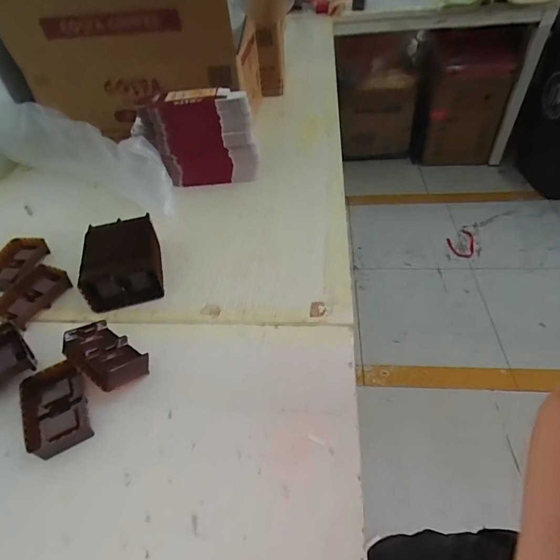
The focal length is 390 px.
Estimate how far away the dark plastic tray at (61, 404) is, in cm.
41.7
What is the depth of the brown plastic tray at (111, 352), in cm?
45.2
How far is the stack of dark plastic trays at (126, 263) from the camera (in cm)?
55.3
